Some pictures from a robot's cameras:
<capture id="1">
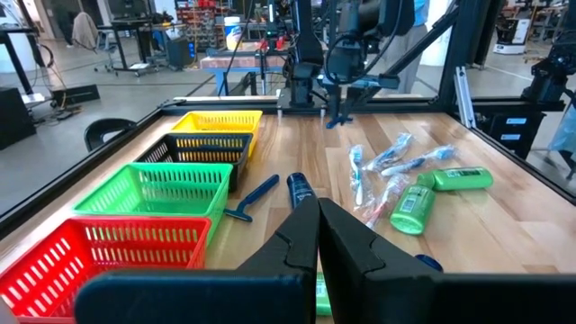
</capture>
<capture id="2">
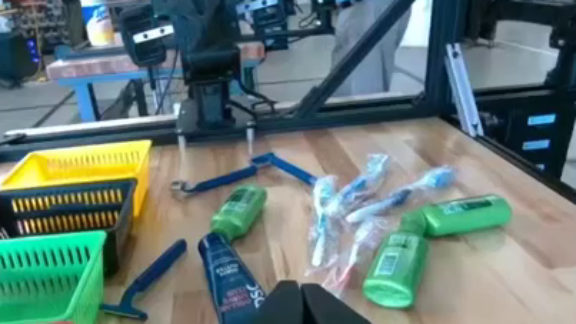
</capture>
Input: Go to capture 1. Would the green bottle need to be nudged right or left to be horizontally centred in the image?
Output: Left
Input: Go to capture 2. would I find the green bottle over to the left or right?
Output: Right
